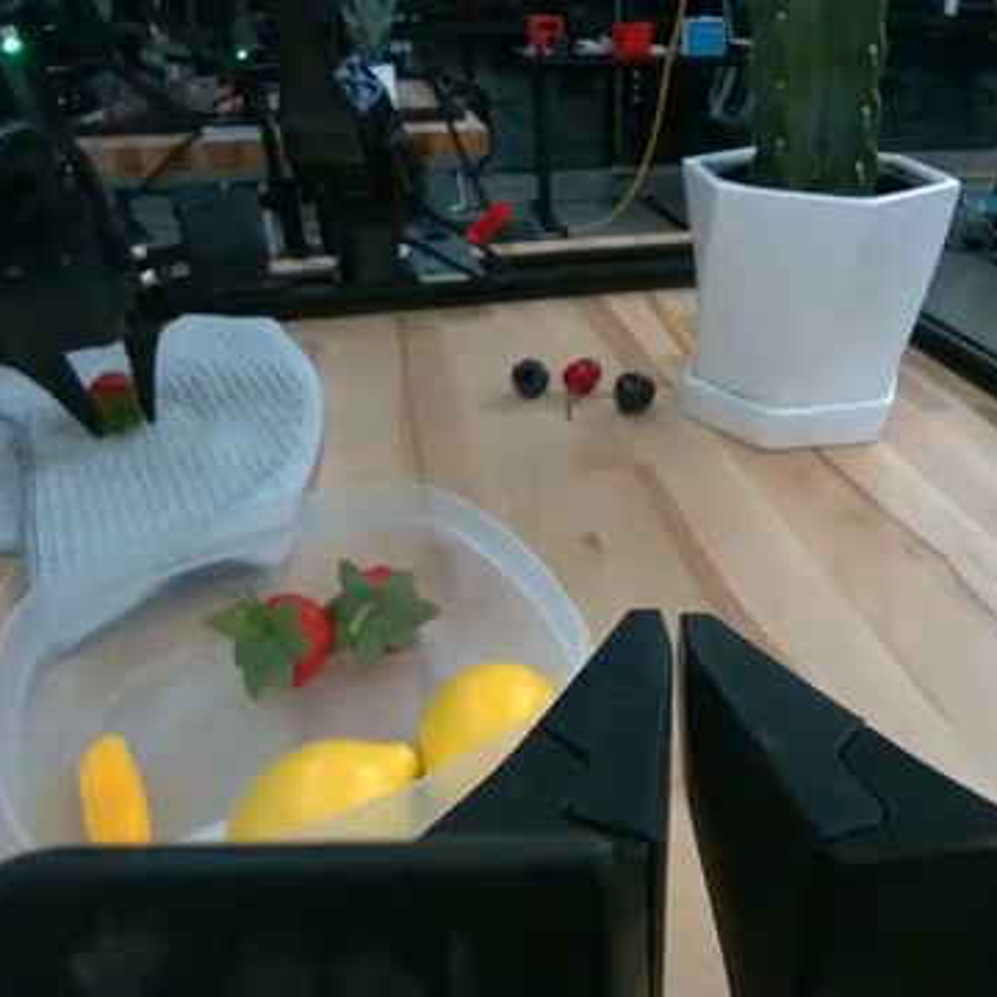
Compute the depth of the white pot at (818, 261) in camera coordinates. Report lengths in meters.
about 0.422 meters

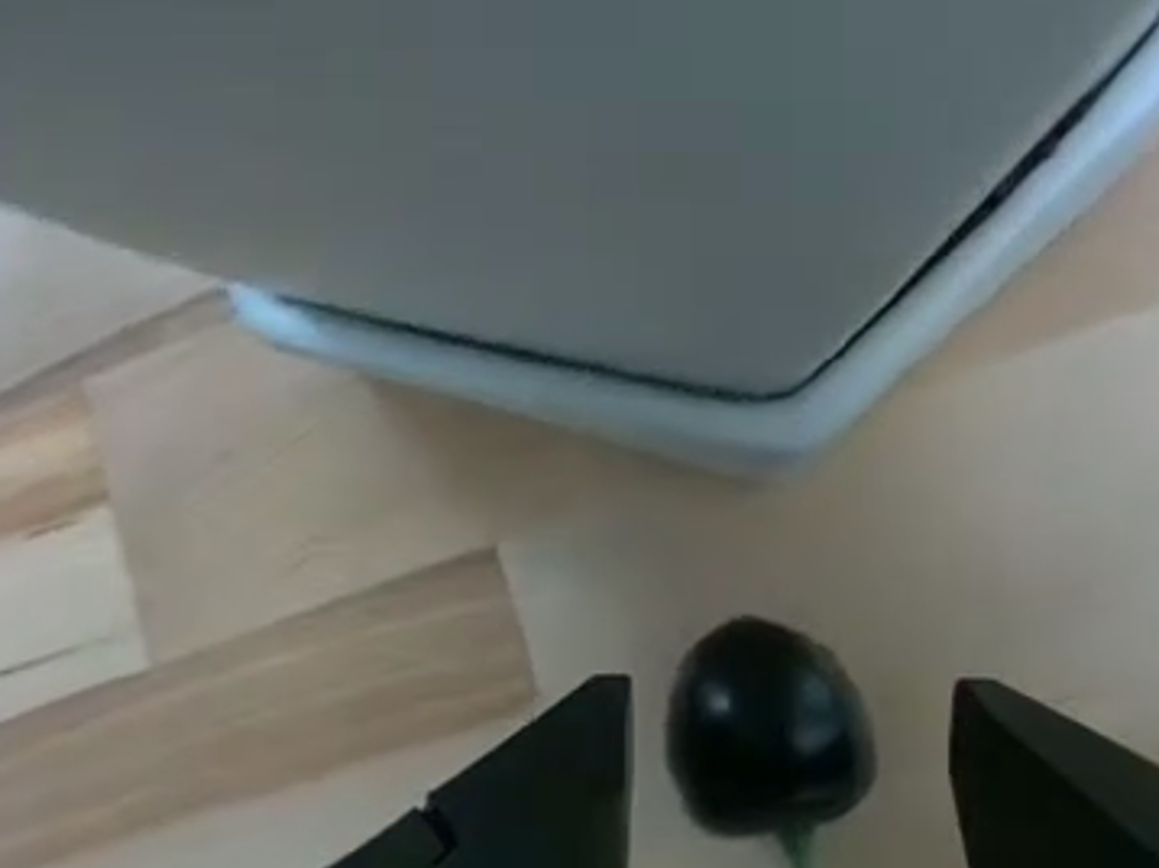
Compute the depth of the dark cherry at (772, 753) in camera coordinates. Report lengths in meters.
about 0.121 meters

